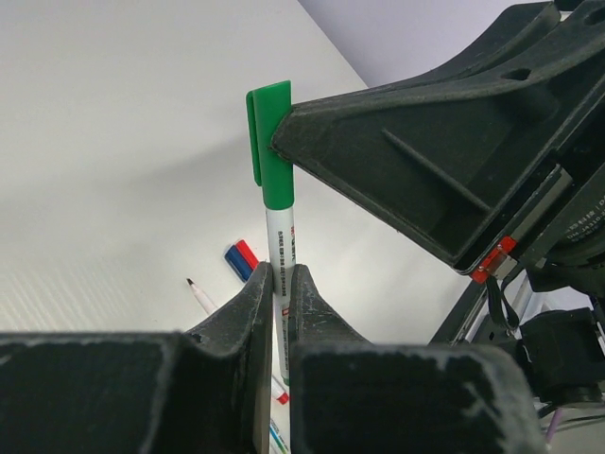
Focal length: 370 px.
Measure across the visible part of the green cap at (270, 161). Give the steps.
Physical size ≈ 4.0 cm
Edge pixels: (268, 86), (272, 209)
Size in pixels = √((272 − 268)² + (209 − 86)²) = 123 px
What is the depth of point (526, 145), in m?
0.13
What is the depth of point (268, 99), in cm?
10.9
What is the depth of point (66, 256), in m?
0.28
